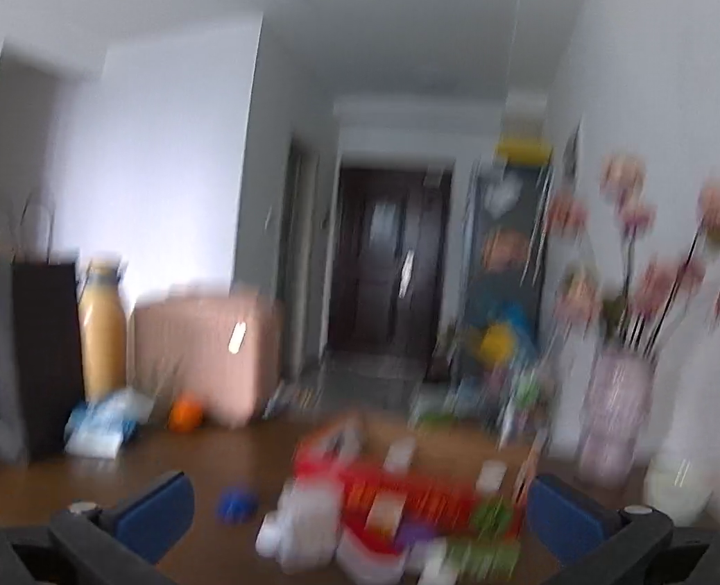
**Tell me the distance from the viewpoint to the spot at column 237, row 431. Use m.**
0.941 meters

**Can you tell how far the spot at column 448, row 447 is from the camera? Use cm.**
82.8 centimeters

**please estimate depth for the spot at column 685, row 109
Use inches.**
39.7 inches

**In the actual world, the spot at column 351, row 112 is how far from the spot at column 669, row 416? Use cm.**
458.2 centimeters

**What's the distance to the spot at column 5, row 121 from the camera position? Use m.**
3.552 meters

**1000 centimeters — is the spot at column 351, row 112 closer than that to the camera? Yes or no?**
yes

